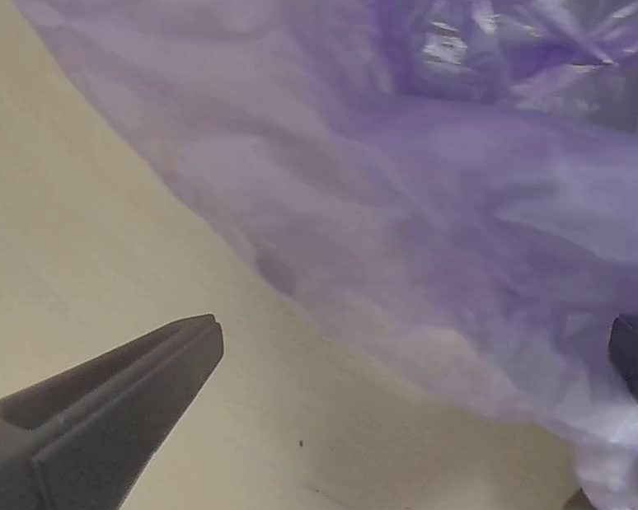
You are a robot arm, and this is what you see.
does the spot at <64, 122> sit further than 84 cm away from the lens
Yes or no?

No.

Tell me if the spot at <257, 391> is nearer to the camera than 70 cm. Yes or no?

Yes.

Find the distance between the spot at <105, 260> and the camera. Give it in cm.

36.5 cm.

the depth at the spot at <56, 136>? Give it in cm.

35.9 cm.

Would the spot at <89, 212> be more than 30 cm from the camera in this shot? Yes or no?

Yes.

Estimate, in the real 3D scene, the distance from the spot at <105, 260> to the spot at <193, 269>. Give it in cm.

8.4 cm.

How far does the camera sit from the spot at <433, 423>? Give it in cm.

33.6 cm.

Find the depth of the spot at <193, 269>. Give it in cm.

35.0 cm.

